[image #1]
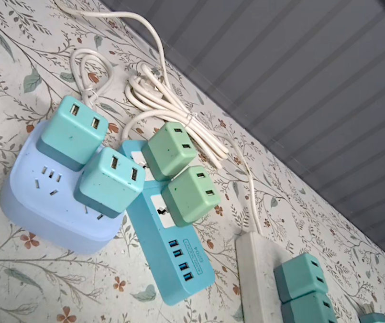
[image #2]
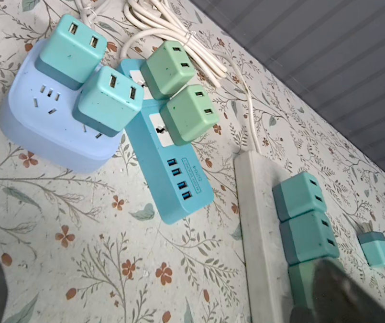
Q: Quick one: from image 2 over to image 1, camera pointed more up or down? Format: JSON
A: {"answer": "up"}
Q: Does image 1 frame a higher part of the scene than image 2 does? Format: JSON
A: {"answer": "yes"}
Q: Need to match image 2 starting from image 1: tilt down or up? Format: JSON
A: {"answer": "down"}
